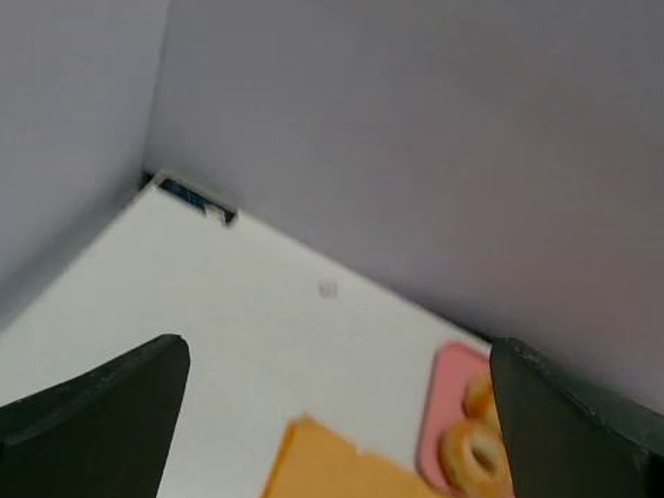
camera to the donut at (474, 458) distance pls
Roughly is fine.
0.61 meters

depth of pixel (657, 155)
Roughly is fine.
0.58 meters

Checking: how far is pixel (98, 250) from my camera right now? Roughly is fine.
0.64 meters

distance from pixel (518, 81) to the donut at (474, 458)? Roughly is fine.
0.41 meters

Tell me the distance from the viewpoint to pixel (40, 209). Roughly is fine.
0.57 meters

